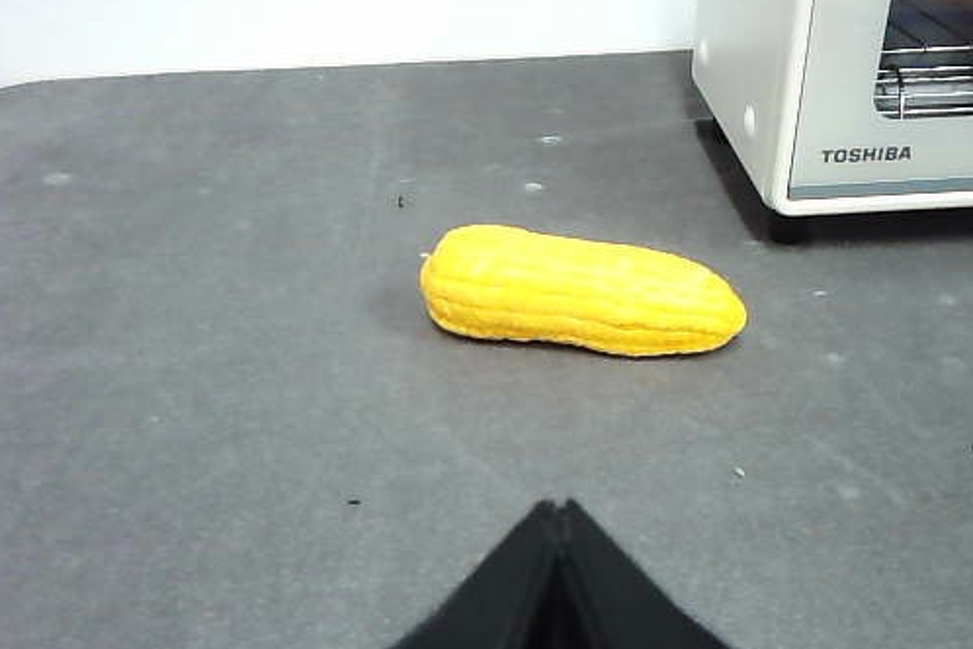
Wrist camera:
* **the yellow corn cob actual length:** 5.3 inches.
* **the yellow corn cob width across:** 1.7 inches.
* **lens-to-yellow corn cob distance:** 14.0 inches.
